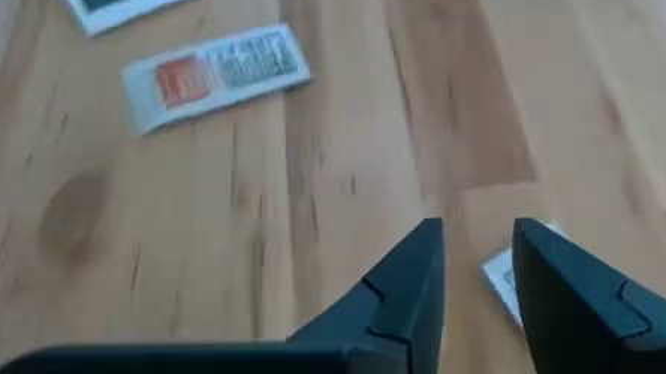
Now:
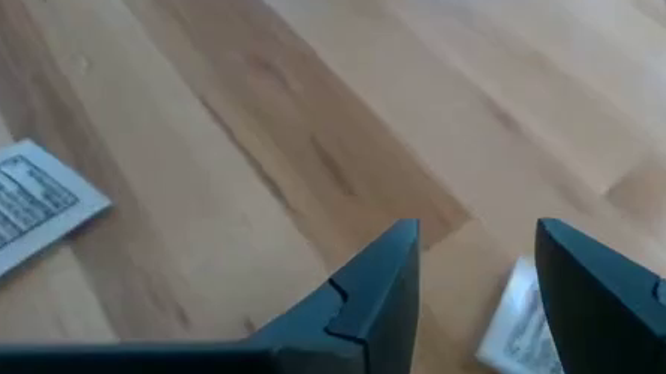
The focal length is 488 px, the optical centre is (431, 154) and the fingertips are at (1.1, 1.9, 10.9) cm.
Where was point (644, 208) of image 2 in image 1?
out of view
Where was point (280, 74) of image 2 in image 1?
[450, 21]
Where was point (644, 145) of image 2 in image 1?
out of view
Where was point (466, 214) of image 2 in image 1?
[532, 173]
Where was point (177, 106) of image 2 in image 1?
[372, 27]
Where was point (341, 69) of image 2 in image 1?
[499, 33]
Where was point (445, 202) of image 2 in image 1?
[521, 159]
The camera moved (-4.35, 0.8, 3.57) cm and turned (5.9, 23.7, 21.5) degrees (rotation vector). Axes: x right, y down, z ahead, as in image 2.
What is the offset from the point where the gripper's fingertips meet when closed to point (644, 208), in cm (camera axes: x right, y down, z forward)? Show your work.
Same point in image 1: out of view, so can't triangulate
Estimated depth ~ 16.7 cm
Right of the camera = (x - centre x) * depth / focal length = (644 - 431) * 16.7 / 488 = 7.3 cm
Down from the camera = (y - centre y) * depth / focal length = (208 - 154) * 16.7 / 488 = 1.8 cm
From the fingertips = (right, down, depth) - fingertips = (7.3, 1.8, 16.7) - (1.1, 1.9, 10.9) = (6.2, -0.1, 5.8) cm
Between the fingers? no
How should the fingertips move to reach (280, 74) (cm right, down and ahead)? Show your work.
Same point in image 1: (450, 21)
Lens distortion: small
Without the rotation = (450, 21) rotated by (-5.9, -23.7, -21.5) degrees = (200, 106)
Disparity in x = 200 - 280 = -80 px
Pixels from centre = 200 - 431 = -231 px
Depth = (focal length * move right - pixels from centre * move ahead) / disparity = (488 * (-4.35) - (-231) * 3.57) / (-80) = (-2122.8 - (-824.67)) / (-80) = -1298.13 / (-80) = 16.2 cm
Right of the camera = (x - centre x) * depth / focal length = (280 - 431) * 16.2 / 488 = -5.0 cm
Down from the camera = (y - centre y) * depth / focal length = (74 - 154) * 16.2 / 488 = -2.7 cm
From the fingertips = (right, down, depth) - fingertips = (-5.0, -2.7, 16.2) - (1.1, 1.9, 10.9) = (-6.1, -4.6, 5.3) cm
Between the fingers? no
